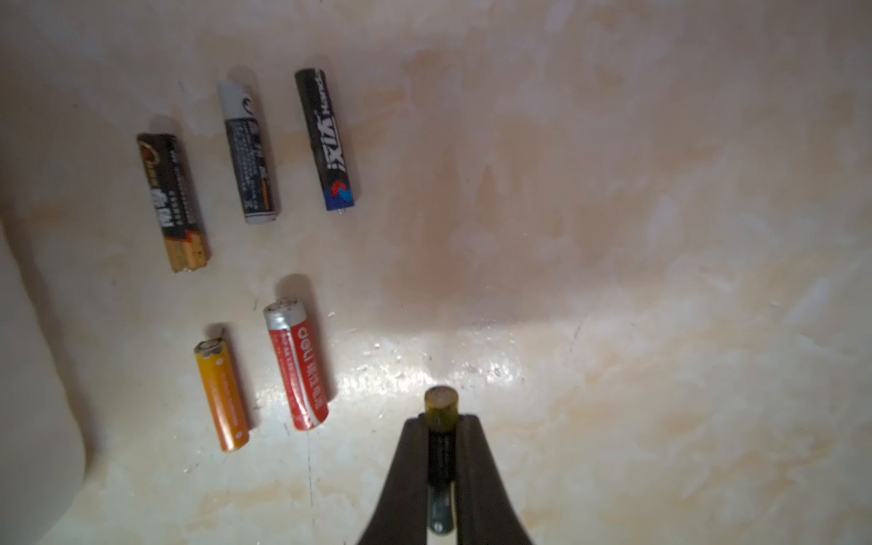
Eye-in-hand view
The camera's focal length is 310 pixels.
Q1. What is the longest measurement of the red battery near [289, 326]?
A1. 5.0 cm

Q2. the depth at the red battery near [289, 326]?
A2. 11.4 cm

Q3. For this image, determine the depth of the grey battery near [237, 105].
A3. 10.0 cm

